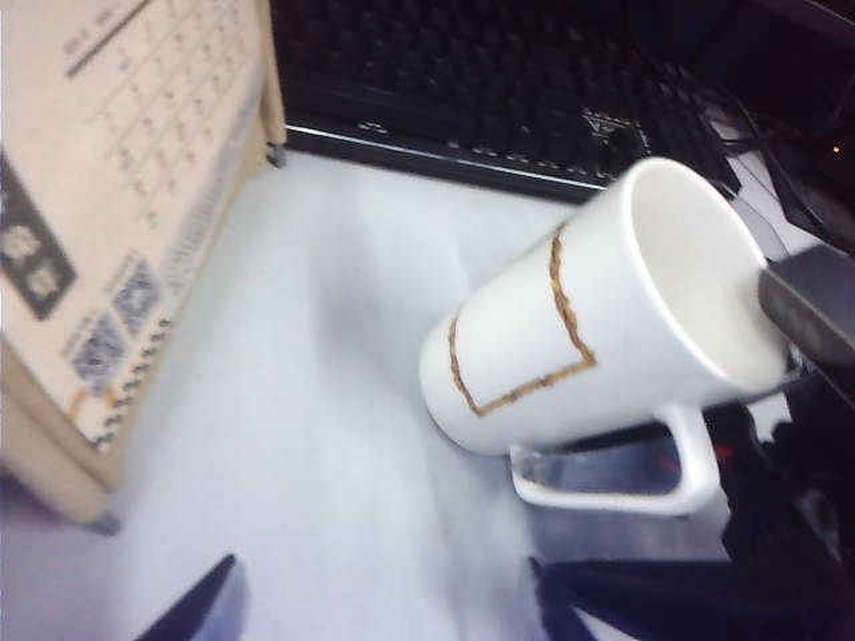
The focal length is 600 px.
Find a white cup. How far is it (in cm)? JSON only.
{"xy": [628, 321], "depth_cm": 16.2}
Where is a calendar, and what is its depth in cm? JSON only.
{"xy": [131, 96], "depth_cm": 16.2}
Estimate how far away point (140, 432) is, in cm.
20.8
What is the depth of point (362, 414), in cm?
25.2
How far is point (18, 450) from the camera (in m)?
0.138
